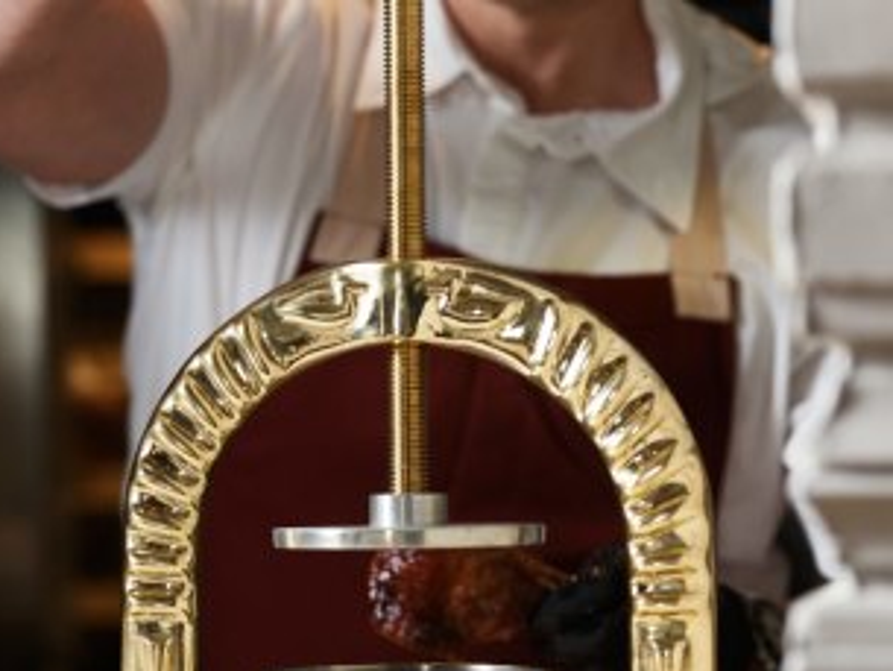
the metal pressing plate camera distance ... 1.97 m
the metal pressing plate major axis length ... 0.12 m
